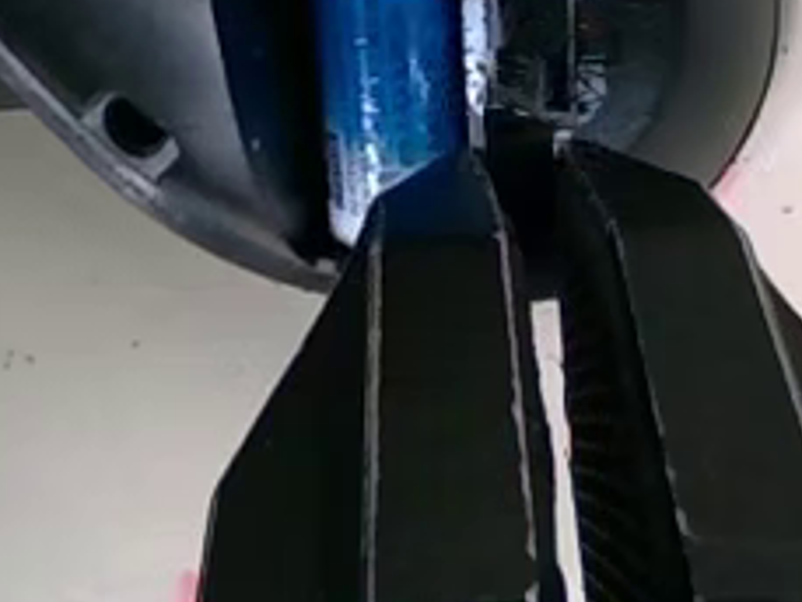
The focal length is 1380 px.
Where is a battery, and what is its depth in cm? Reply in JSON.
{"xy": [390, 8], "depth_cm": 11.2}
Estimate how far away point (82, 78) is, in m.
0.116
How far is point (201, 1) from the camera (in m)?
0.108
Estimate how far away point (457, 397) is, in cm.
6.9
